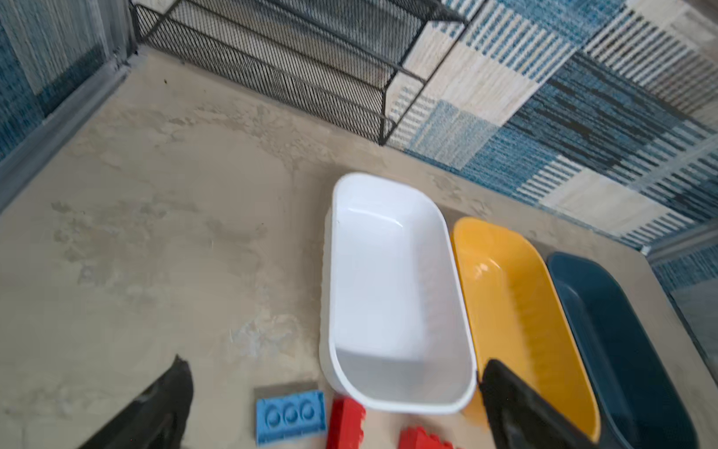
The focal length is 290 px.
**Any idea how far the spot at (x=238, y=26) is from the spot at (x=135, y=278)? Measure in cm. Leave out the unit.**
35.7

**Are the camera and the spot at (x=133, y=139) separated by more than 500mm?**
no

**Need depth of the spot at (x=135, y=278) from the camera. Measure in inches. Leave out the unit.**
10.9

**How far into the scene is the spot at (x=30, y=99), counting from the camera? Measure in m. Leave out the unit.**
0.306

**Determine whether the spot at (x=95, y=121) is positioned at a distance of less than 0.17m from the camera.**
no

